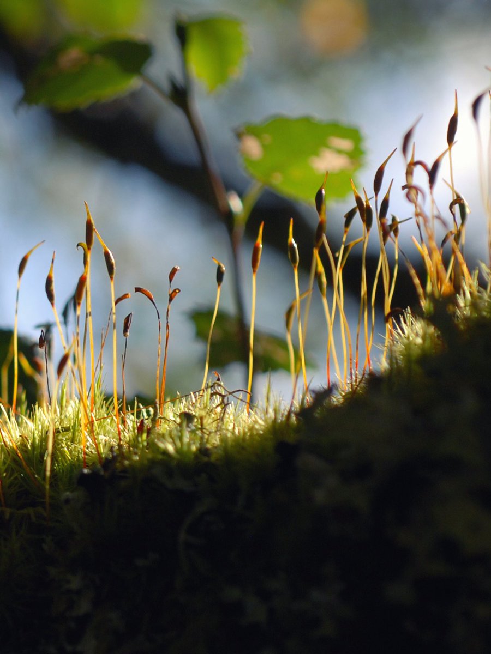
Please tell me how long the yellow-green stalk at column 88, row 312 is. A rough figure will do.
2 cm.
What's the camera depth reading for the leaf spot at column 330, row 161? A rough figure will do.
12 cm.
